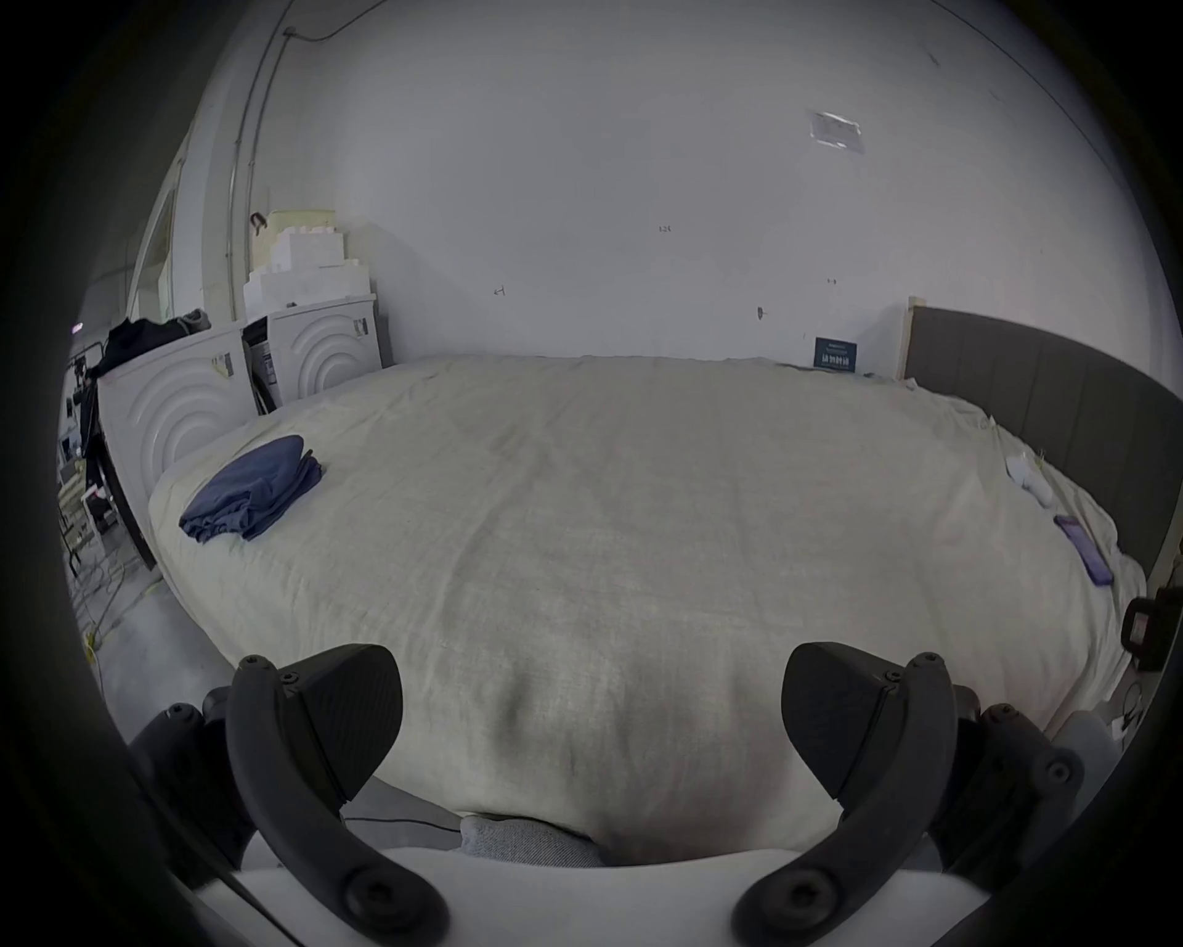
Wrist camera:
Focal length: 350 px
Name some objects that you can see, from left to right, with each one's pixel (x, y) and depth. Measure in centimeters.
1. white washing machine: [314, 348]; 97.1 cm
2. dark blue box: [832, 354]; 103.2 cm

